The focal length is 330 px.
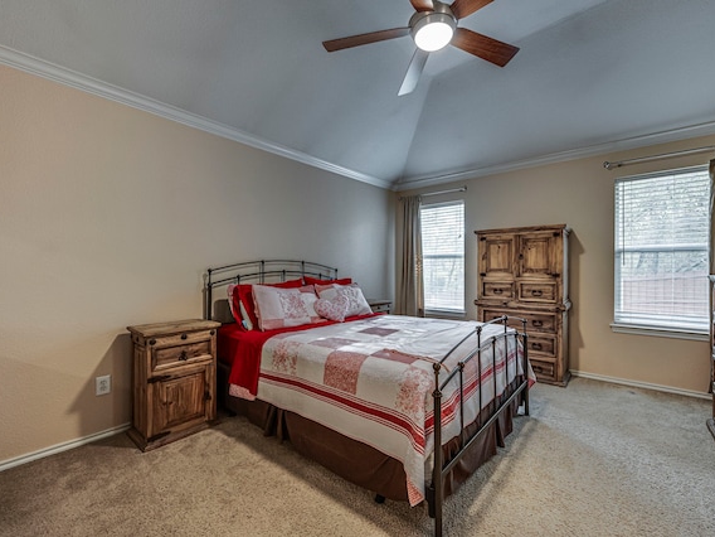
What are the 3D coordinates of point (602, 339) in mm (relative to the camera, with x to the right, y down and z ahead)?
(2825, 819, 3725)

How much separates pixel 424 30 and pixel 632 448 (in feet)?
10.3

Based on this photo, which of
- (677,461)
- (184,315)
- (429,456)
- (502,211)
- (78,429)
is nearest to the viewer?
(429,456)

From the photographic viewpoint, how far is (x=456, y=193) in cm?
488

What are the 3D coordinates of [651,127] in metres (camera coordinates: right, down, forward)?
(3.08, -1.47, 3.37)

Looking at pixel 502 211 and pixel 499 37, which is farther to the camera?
pixel 502 211

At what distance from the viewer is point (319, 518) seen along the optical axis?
5.59 ft

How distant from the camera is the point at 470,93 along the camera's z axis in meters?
3.63

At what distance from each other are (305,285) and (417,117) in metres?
2.55

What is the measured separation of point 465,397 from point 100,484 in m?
2.23

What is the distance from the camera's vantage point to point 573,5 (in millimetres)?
2521

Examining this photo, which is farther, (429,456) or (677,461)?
(677,461)

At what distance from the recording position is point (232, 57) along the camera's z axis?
2.74 metres

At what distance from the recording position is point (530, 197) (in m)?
4.23

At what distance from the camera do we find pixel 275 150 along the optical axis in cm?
380

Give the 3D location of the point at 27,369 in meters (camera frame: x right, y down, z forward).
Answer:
(-2.22, 0.68, 2.30)

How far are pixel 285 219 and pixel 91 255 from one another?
6.11 ft

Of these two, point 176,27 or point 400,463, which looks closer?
point 400,463

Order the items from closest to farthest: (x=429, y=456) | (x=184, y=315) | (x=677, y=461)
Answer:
(x=429, y=456), (x=677, y=461), (x=184, y=315)

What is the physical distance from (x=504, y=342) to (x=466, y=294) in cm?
234

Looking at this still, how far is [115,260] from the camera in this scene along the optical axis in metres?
2.68

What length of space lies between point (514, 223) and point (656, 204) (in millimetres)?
1432

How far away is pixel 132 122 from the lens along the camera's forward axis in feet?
9.12
